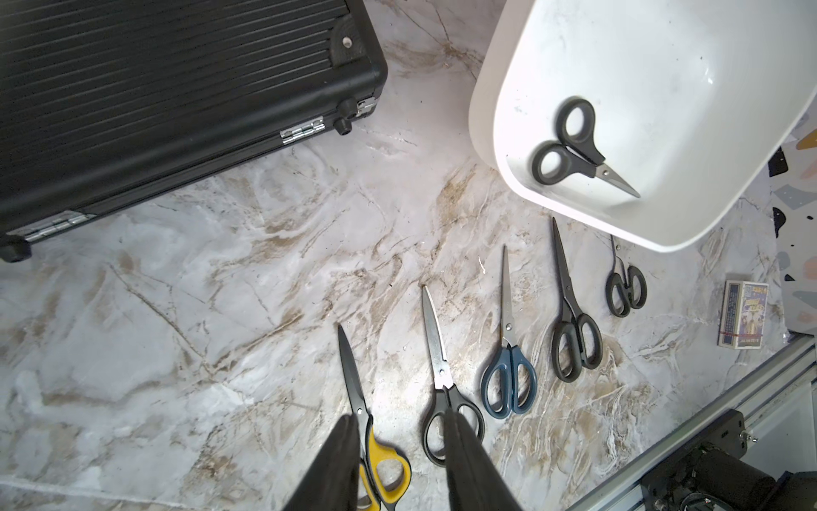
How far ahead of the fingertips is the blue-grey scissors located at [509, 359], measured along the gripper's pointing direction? 0.158 meters
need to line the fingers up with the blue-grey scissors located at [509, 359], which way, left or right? right
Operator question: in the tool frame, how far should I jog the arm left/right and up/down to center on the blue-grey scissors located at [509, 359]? right 0.108 meters, down 0.128 meters
